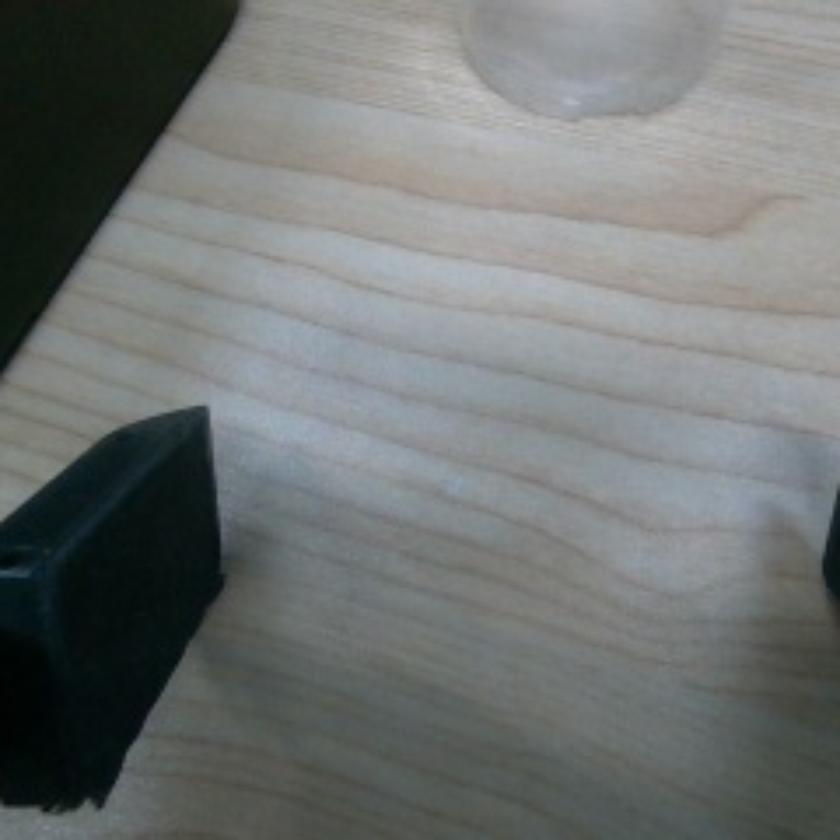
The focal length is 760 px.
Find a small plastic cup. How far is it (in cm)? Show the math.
Location: (579, 61)
Edges: (467, 59), (712, 59)
Apparent size = 712 − 467 = 245 px
Real size ≈ 4.7 cm
Depth = focal length × real size ÷ apparent size = 760 × 4.7 ÷ 245 = 14.6 cm
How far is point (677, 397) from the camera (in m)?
0.11
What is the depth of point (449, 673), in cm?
9.4
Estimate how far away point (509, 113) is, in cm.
14.0
